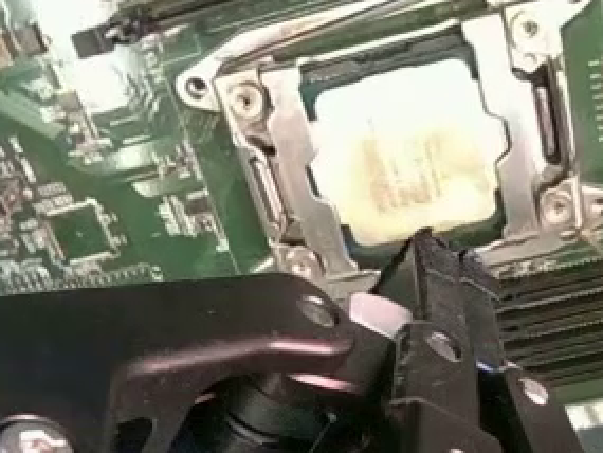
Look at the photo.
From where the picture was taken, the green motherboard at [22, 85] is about 0.222 metres away.
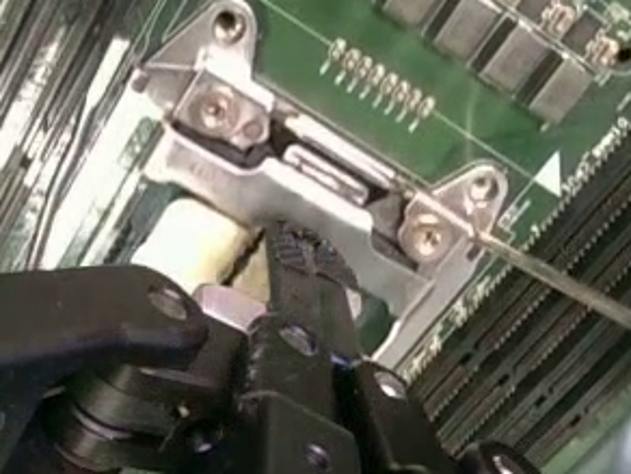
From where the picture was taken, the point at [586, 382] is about 0.186 metres away.
